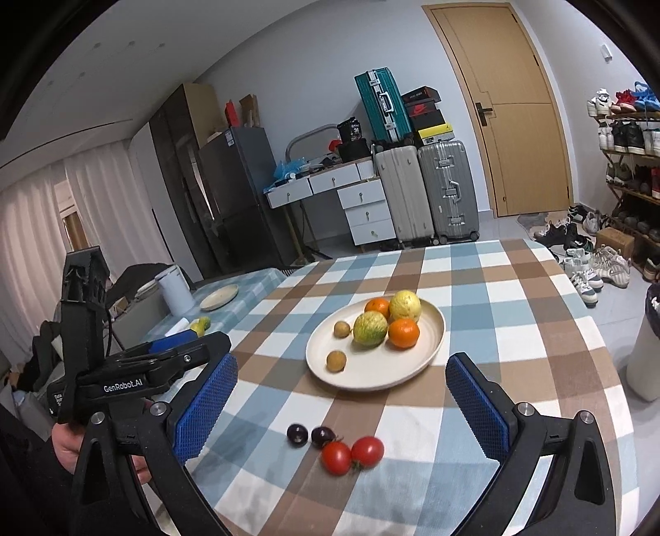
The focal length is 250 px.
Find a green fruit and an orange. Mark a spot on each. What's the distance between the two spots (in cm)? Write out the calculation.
Green fruit: pixel (370, 328), depth ≈ 33.6 cm
Orange: pixel (404, 330), depth ≈ 32.0 cm
Difference in the image plane ≈ 4.3 cm
Depth difference = 33.6 - 32.0 = 1.6 cm
Distance = √(difference in the image plane² + depth difference²) = √(4.3² + 1.6²) = 4.6 cm
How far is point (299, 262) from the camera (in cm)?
240.1
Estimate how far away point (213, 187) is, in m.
2.148
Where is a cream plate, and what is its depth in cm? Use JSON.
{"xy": [227, 292], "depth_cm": 103.6}
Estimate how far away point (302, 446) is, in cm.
23.7
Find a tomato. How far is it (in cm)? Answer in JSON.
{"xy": [367, 451], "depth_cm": 19.1}
